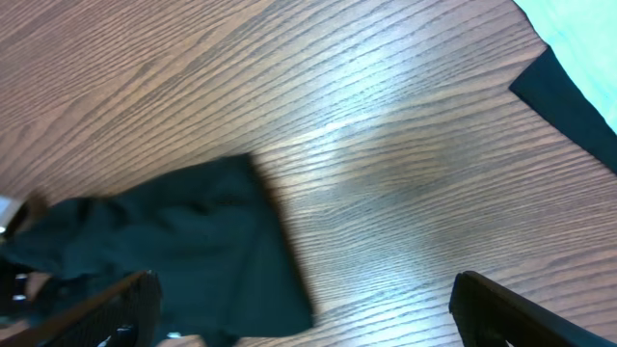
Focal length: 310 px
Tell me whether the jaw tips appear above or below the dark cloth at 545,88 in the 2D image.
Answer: Below.
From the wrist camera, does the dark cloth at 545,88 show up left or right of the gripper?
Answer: Right.
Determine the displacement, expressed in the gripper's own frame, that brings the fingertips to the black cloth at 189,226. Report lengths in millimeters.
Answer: 115 millimeters to the left, 104 millimeters down, 183 millimeters forward.
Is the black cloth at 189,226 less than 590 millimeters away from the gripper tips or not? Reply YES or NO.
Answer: YES.
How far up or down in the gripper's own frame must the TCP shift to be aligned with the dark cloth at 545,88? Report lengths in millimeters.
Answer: 32 millimeters up.
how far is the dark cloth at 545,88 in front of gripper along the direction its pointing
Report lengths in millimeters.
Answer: 166 millimeters.
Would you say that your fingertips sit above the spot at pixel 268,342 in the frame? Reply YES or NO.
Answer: YES.
